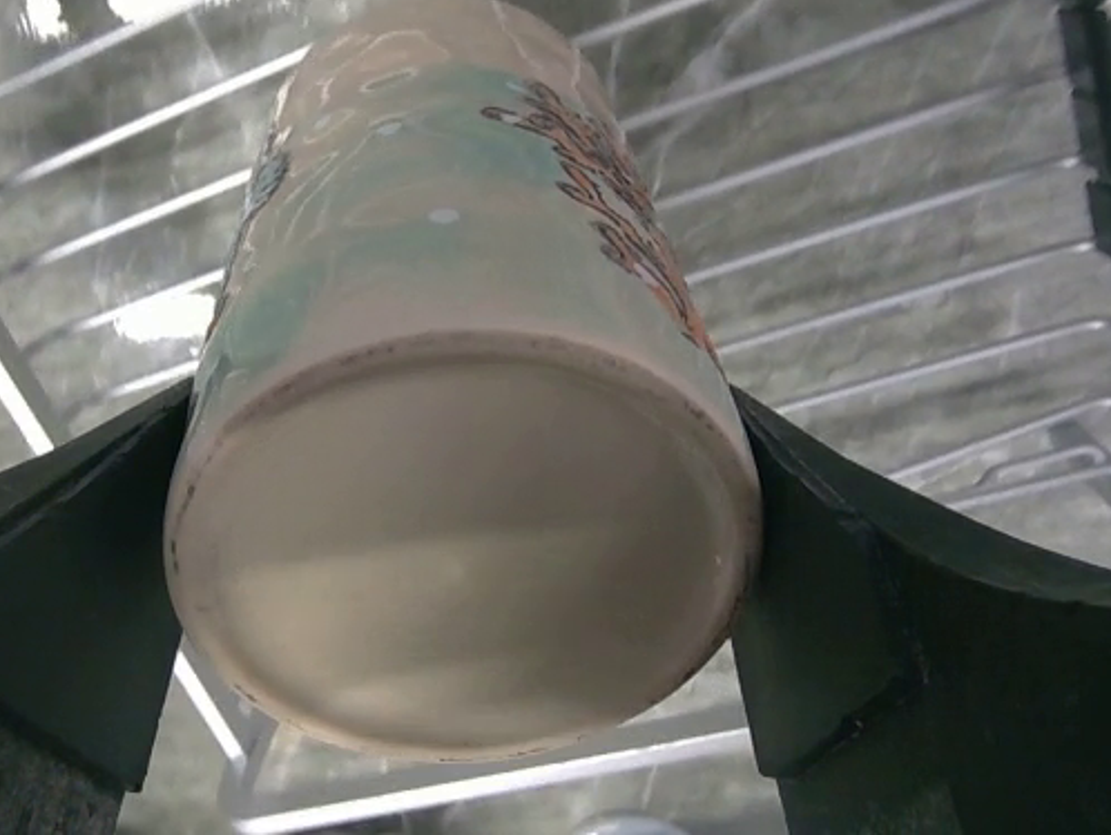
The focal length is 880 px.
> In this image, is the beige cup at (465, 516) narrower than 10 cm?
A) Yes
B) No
A
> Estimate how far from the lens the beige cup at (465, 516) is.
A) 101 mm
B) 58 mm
A
